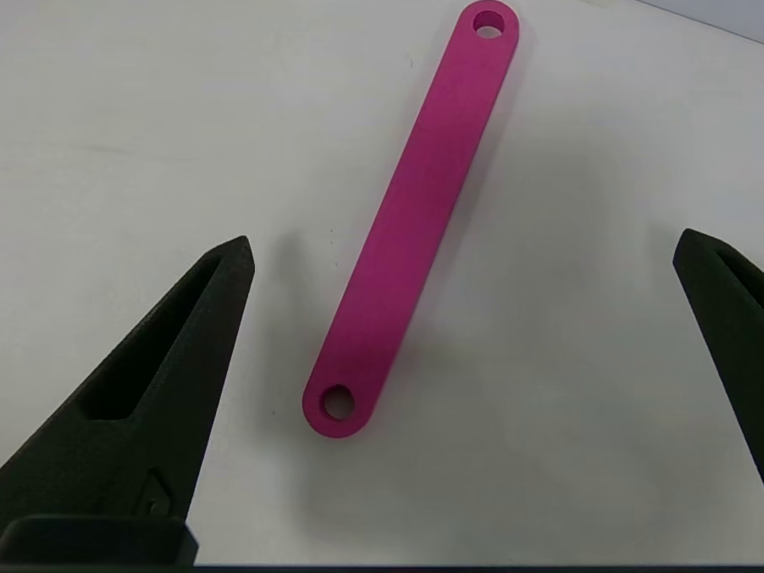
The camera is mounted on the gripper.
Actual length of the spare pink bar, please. 13.2 cm.
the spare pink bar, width 1.9 cm.
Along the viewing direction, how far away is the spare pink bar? 14.8 cm.
